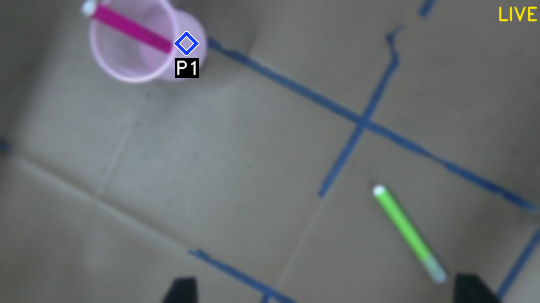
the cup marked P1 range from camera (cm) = 44.9
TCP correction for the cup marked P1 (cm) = left by 12.6 / up by 12.7
